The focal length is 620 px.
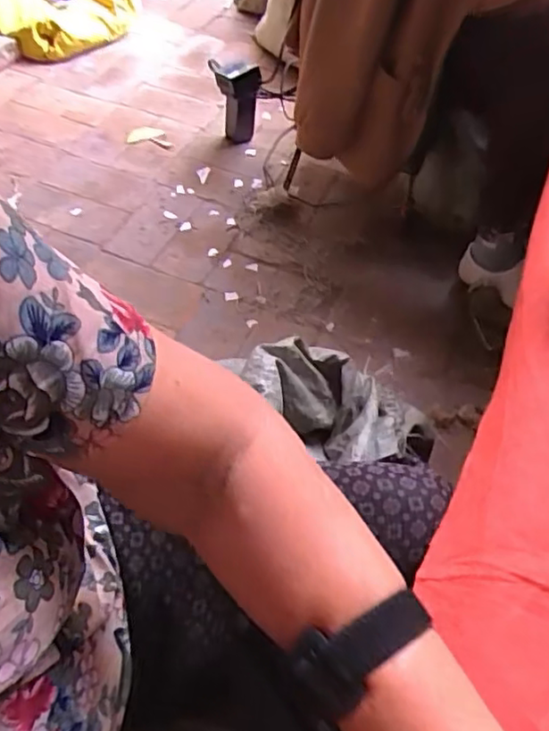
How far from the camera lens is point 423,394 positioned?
1025 mm

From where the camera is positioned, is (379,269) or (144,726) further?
(379,269)

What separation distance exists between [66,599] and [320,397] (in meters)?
0.49

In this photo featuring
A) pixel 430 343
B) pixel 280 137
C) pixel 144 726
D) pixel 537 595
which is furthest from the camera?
pixel 280 137

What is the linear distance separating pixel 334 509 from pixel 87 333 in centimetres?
15.4

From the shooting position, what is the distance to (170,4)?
1.78 meters

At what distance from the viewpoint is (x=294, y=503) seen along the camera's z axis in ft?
1.03

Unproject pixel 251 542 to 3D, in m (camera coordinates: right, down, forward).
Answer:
(-0.011, 0.086, 0.307)

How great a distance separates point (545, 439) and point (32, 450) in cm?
34.7

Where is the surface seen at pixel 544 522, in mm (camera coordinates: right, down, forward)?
(173, 100, 408)

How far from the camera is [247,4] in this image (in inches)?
67.26

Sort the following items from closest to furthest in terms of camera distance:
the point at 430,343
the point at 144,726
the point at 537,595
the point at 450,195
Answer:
the point at 537,595, the point at 144,726, the point at 430,343, the point at 450,195

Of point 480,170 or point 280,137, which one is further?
point 280,137

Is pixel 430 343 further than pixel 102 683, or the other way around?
pixel 430 343

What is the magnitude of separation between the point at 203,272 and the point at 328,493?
895 millimetres

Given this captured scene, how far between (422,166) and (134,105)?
2.364 ft

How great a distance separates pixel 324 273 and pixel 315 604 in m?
0.93

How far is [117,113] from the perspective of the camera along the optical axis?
1442mm

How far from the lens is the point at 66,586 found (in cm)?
33.2

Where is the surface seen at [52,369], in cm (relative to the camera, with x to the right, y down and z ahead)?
(-9.3, 0.2, 25.7)

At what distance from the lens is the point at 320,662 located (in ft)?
0.96

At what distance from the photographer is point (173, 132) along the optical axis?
1.41m

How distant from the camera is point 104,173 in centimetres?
132.3
